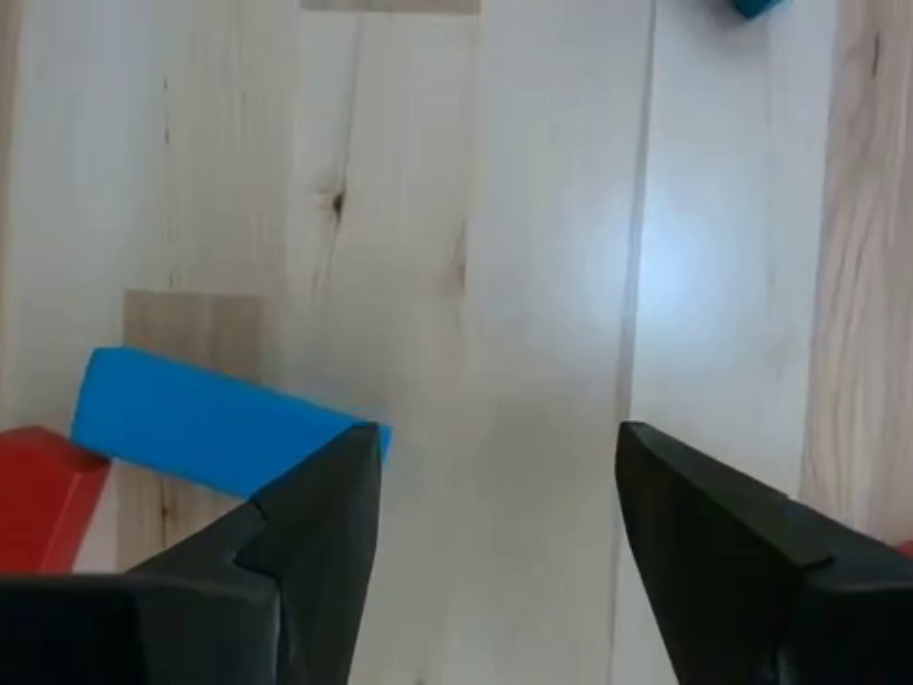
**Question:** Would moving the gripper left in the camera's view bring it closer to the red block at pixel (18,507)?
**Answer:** yes

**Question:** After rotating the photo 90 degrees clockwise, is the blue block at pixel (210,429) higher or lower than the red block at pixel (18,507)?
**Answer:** lower

